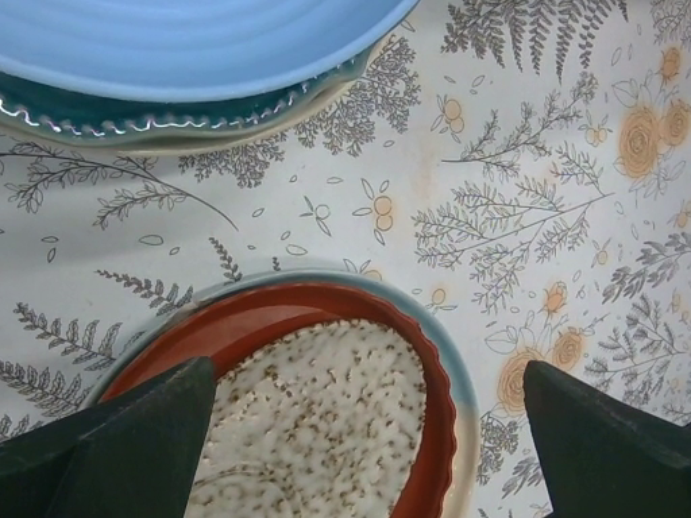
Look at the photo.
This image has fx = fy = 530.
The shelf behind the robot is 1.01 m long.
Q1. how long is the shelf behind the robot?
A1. 1.01 m

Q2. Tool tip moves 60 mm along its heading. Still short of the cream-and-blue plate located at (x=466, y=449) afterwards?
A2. no

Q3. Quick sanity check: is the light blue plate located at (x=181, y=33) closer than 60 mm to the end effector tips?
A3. no

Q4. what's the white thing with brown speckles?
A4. a speckled dish

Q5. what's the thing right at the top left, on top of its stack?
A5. a light blue plate

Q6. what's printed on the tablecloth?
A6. It has grey fern and leaf sprigs with pale orange flowers.

